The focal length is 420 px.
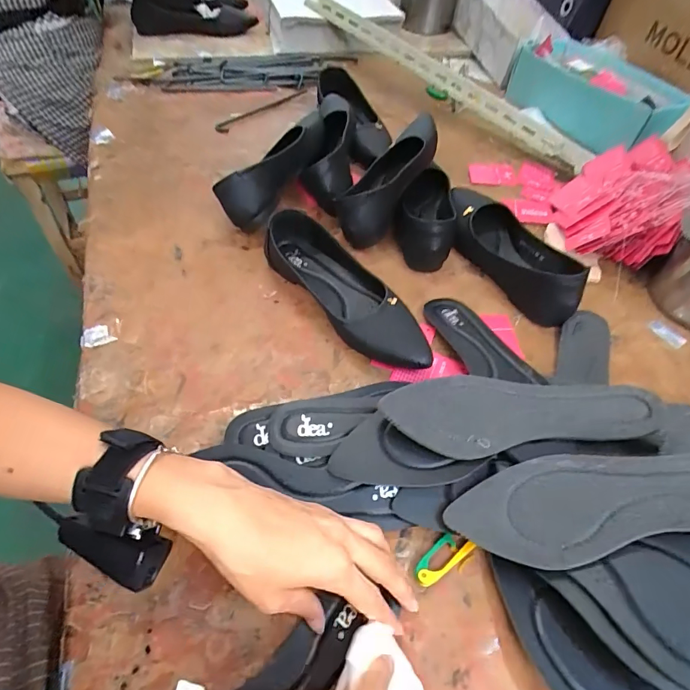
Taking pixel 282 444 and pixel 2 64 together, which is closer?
pixel 282 444

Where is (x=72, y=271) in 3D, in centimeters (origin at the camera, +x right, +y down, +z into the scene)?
(-78.3, -21.2, 122.0)

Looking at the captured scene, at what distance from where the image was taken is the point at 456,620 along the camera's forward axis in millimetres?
313

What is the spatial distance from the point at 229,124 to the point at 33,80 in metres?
0.473

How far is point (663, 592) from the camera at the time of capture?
27.9 centimetres

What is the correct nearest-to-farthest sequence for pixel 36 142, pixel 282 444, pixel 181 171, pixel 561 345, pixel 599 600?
pixel 599 600, pixel 282 444, pixel 561 345, pixel 181 171, pixel 36 142

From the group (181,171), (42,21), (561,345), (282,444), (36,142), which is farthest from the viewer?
(36,142)

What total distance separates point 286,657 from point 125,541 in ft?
0.448

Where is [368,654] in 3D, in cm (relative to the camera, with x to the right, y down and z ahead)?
(1.5, 19.9, 27.3)

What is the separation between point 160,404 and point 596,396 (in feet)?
1.324

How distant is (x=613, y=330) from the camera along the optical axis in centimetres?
48.7

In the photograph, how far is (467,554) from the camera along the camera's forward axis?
1.113ft

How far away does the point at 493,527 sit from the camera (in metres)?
0.326

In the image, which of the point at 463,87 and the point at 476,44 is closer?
the point at 463,87

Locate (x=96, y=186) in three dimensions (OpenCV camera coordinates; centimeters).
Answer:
(-35.7, -22.8, 61.2)

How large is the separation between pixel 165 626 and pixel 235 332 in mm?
268

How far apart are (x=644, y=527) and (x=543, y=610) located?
92mm

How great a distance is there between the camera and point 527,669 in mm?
299

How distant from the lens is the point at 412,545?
1.133 feet

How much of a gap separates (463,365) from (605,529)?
0.625ft

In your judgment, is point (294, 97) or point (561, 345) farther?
point (294, 97)

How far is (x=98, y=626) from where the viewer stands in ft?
0.972

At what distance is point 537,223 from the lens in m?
0.607
